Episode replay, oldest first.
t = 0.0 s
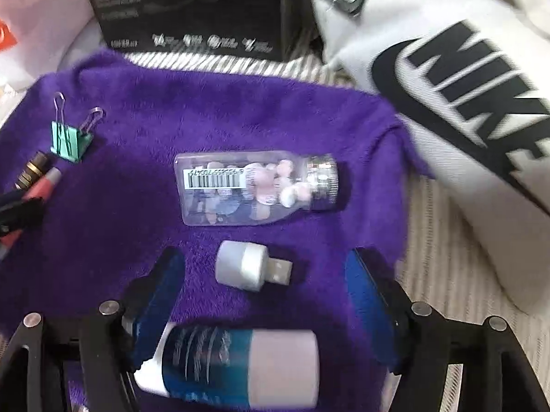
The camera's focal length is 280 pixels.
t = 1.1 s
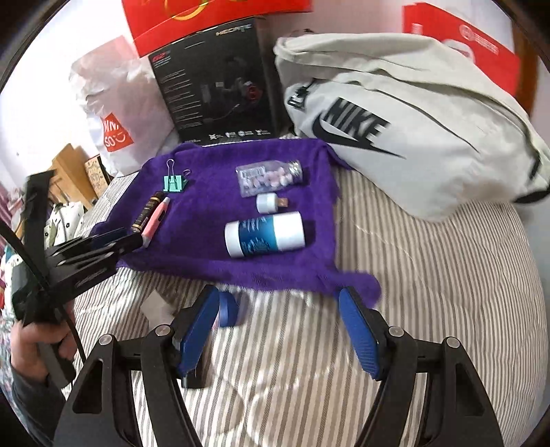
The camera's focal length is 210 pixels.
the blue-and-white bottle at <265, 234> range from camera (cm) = 19.5
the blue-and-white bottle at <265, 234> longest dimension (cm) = 7.5
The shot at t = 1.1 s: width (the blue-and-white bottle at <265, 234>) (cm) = 3.6
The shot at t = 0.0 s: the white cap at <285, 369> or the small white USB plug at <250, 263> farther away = small white USB plug
